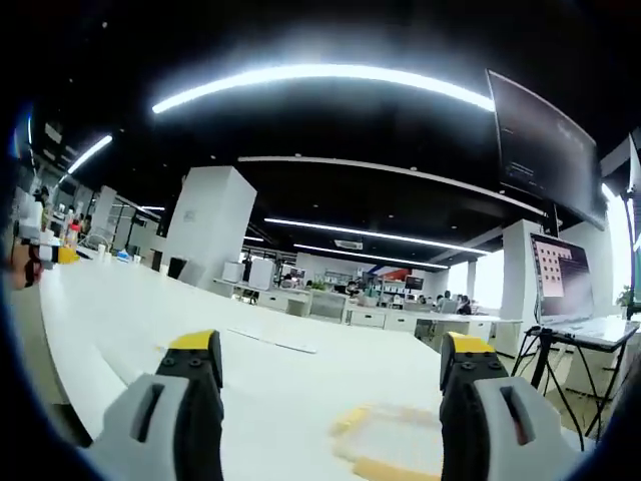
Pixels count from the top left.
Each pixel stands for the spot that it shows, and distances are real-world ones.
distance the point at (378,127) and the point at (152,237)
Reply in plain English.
Roughly 4.43 m in a straight line.
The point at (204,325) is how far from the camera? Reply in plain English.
Around 0.55 m.
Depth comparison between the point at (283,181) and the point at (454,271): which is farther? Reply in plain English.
The point at (454,271) is more distant.
